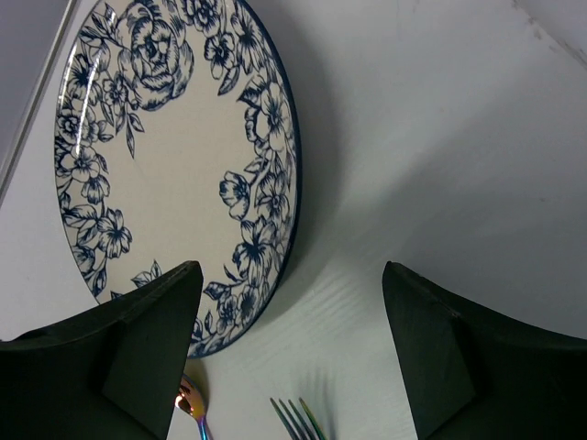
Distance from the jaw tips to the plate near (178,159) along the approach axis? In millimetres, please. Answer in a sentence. In the pointing direction, the distance still to close between the jaws and the plate near (178,159) is 88 mm.
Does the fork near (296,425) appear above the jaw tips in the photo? Nope.
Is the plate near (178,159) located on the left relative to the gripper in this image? yep
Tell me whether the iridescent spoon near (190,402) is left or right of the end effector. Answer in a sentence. With the gripper as reference, the iridescent spoon near (190,402) sits to the left.
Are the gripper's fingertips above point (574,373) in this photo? Yep.
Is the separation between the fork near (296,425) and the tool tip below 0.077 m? nope
